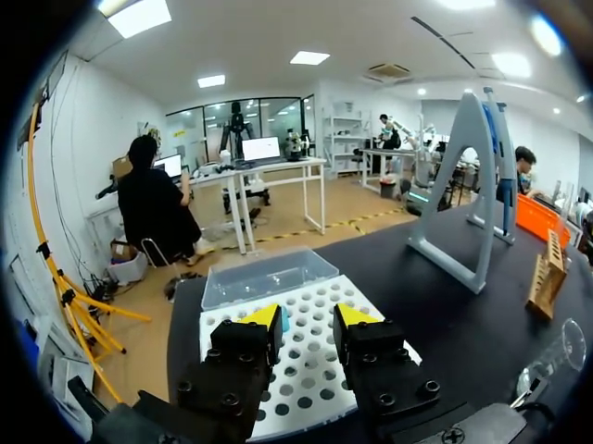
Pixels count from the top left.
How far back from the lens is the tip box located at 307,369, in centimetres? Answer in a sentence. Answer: The range from the camera to the tip box located at 307,369 is 9 centimetres.
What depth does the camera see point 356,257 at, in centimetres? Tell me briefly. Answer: The range from the camera to point 356,257 is 31 centimetres.
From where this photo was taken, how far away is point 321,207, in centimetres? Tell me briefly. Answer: The distance between the lens and point 321,207 is 187 centimetres.
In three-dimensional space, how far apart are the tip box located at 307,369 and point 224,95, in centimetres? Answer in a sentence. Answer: In the real scene, the tip box located at 307,369 and point 224,95 are separated by 599 centimetres, point to point.
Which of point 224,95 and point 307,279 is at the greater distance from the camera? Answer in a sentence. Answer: Between point 224,95 and point 307,279, the one lying at greater depth is point 224,95.
